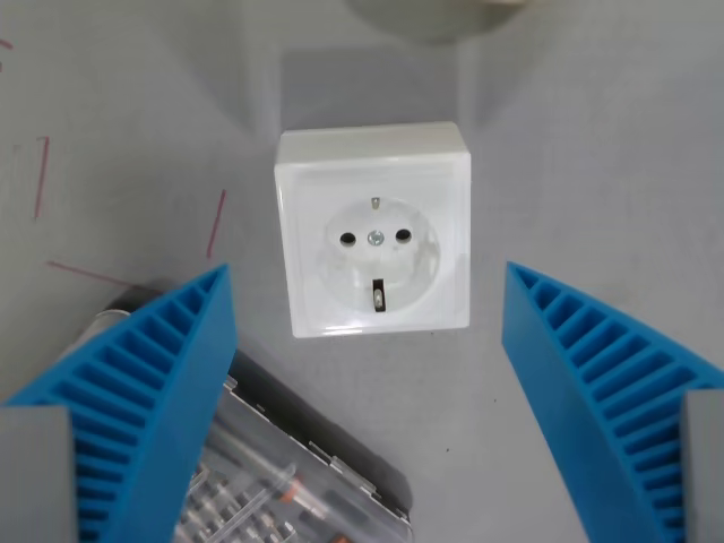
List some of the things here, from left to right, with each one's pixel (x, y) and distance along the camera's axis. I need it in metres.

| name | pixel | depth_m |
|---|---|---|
| white cylindrical object | [105, 319] | 0.268 |
| white power socket | [376, 221] | 0.229 |

